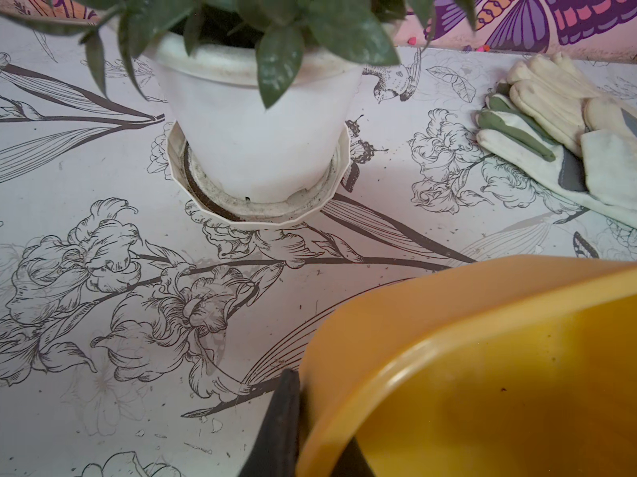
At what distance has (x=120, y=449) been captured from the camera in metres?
0.167

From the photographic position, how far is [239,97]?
13.1cm

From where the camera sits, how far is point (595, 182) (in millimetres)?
269

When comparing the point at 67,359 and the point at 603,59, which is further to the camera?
the point at 603,59

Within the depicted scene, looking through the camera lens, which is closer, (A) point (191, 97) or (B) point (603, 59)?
(A) point (191, 97)

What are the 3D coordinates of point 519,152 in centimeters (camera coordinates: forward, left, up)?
(28.4, -20.9, 8.4)

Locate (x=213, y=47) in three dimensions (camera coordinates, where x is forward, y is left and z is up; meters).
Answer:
(0.103, 0.041, 0.071)

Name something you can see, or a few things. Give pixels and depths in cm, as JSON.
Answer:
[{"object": "potted plant", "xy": [256, 136], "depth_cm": 15.8}]

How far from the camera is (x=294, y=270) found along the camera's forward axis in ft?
0.730

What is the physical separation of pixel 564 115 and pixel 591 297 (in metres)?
0.339

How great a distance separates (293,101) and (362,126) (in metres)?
0.170

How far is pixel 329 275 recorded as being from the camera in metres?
0.225

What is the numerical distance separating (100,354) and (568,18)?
2.089 ft

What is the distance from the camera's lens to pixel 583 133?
280mm

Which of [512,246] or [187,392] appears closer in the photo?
[187,392]

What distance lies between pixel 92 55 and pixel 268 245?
157 millimetres

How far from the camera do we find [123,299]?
0.197 metres

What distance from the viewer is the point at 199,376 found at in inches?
7.34
